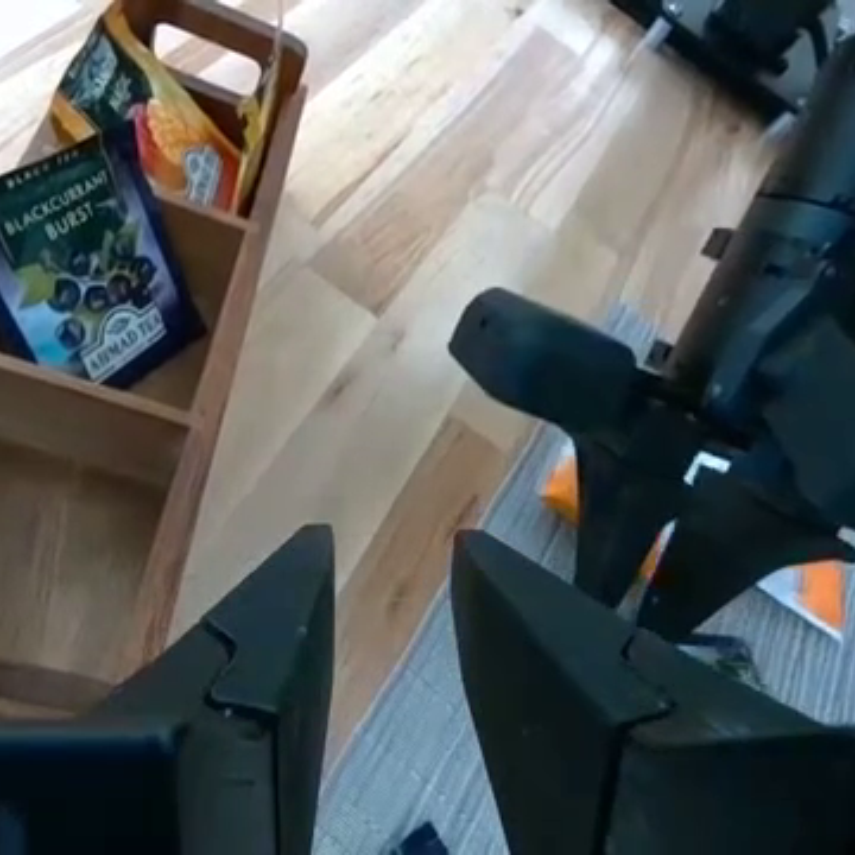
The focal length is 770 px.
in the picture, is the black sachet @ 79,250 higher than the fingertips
yes

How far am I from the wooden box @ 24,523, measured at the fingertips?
6.1 in

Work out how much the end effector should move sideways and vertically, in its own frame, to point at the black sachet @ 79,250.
left: 3.4 in, up: 1.1 in

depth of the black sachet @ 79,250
8.9 in

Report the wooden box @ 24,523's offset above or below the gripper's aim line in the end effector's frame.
down: 1.8 in

